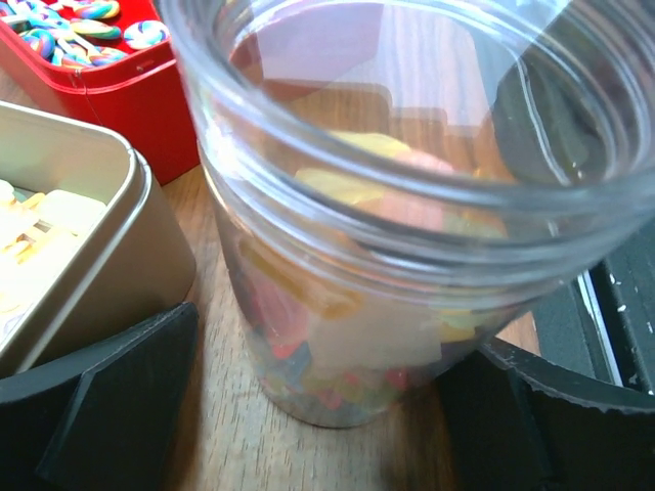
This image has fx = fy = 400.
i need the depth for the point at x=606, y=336 Roughly 6.4 inches
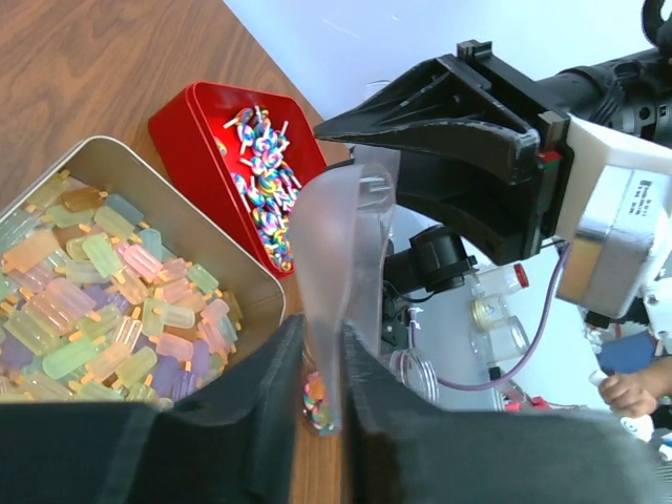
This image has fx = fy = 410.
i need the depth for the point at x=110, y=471 Roughly 1.2 inches
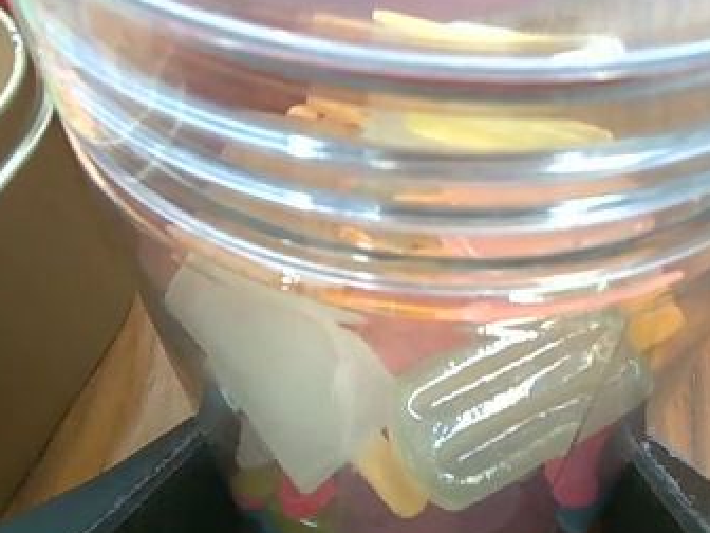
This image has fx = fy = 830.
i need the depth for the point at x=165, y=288 Roughly 2.9 inches
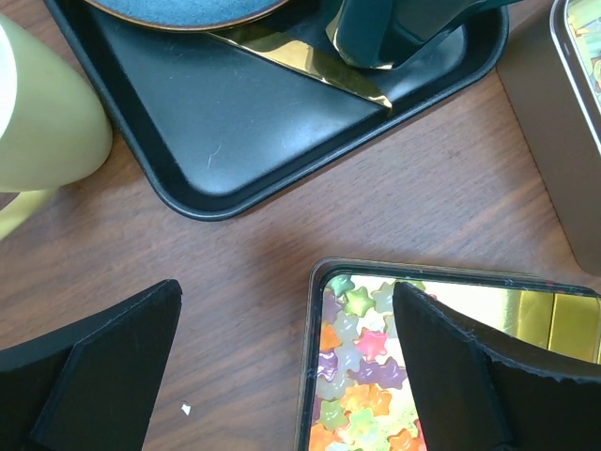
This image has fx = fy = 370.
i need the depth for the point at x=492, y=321 Roughly 9.9 inches
